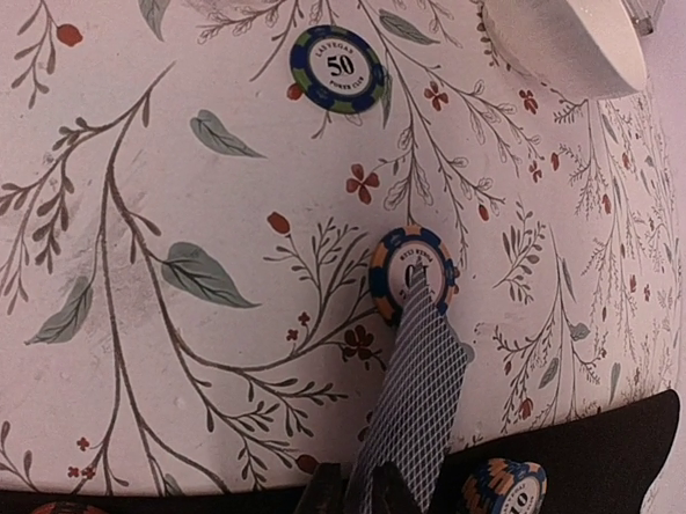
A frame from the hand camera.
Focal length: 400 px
Aiming the end effector at the white bowl near (577, 45) requires, in the camera image, a move up.
Taken left-right from the claw, the white bowl near (577, 45) is located 99 mm to the right.
For the fingertips to be even with the white bowl near (577, 45), the arm must advance 102 mm.
